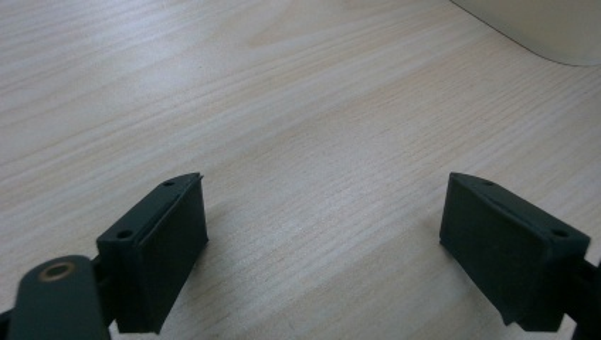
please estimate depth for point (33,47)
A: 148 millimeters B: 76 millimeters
A: 148 millimeters

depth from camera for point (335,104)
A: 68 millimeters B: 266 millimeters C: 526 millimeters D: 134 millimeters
D: 134 millimeters

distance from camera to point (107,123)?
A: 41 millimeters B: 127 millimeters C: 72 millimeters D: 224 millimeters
B: 127 millimeters

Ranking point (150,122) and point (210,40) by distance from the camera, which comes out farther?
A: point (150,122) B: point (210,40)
B: point (210,40)

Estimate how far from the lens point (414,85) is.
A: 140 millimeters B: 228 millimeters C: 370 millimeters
A: 140 millimeters

